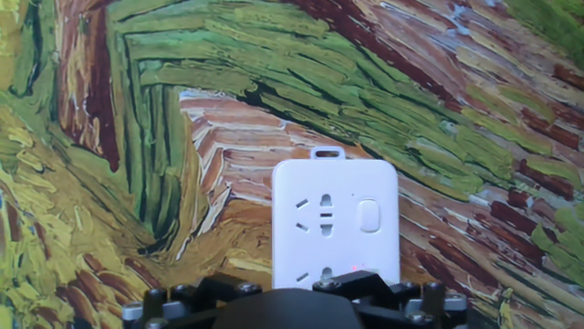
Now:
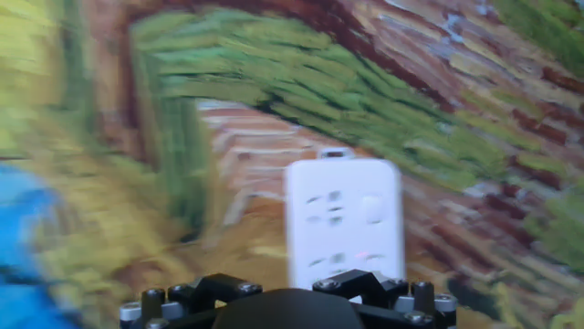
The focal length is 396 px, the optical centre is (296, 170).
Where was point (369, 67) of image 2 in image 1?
[369, 58]
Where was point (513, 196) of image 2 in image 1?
[521, 204]
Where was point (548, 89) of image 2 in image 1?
[560, 88]
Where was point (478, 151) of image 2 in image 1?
[485, 154]
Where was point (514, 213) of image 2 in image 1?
[521, 224]
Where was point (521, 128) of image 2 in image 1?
[531, 129]
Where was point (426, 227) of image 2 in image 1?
[425, 238]
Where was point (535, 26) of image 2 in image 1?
[546, 21]
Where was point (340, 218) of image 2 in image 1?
[331, 226]
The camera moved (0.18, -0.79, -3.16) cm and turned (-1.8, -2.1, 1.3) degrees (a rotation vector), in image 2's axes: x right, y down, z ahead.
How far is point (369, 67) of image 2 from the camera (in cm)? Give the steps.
In image 1: (369, 58)
Lens distortion: small
Without the rotation = (369, 58) rotated by (1.8, 2.1, -1.3) degrees = (382, 42)
Parallax in y = 42 - 67 = -25 px
Pixels from centre = 42 - 170 = -128 px
Depth = (focal length * move down - pixels from centre * move ahead) / parallax = (396 * (-0.79) - (-128) * (-3.16)) / (-25) = (-312.84 - 404.48) / (-25) = -717.32 / (-25) = 28.7 cm
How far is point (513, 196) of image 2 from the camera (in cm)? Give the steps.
In image 1: (521, 204)
Lens distortion: small
Without the rotation = (521, 204) rotated by (1.8, 2.1, -1.3) degrees = (541, 187)
Parallax in x = 541 - 513 = 28 px
Pixels from centre = 541 - 296 = 245 px
Depth = (focal length * move right - pixels from centre * move ahead) / parallax = (396 * 0.18 - 245 * (-3.16)) / 28 = (71.28 - (-774.2)) / 28 = 845.48 / 28 = 30.2 cm
